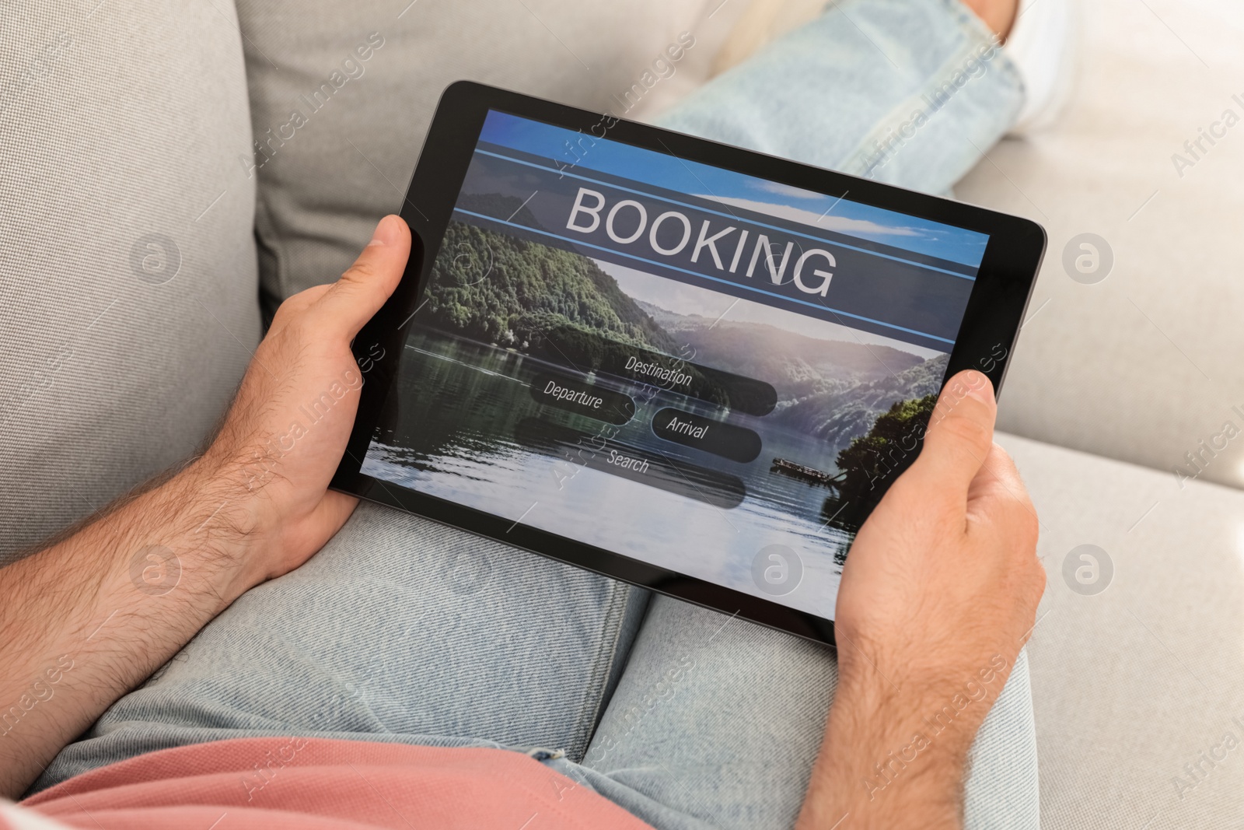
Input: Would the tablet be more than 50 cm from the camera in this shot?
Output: no
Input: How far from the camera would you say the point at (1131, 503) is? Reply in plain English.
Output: Depth: 40.7 cm.
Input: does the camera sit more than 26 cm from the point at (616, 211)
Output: yes
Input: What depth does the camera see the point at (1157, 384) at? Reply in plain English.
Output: 44.4 cm or so.
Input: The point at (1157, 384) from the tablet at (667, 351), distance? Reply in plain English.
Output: Roughly 26.9 cm.
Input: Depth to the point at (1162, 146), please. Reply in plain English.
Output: It's 47.2 cm away.
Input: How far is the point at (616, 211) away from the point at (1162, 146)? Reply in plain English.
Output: About 31.7 cm apart.
